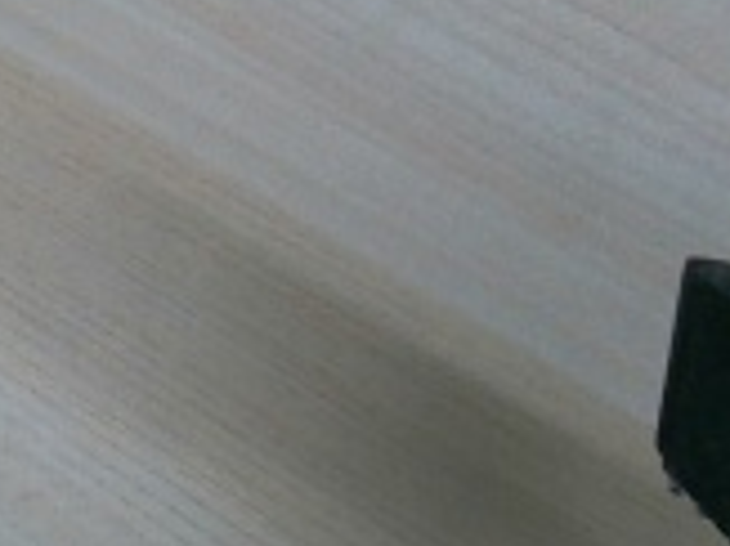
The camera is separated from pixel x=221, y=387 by 5.7 inches.
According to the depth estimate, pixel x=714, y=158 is 5.8 inches from the camera.
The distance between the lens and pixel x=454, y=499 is 5.6 inches.
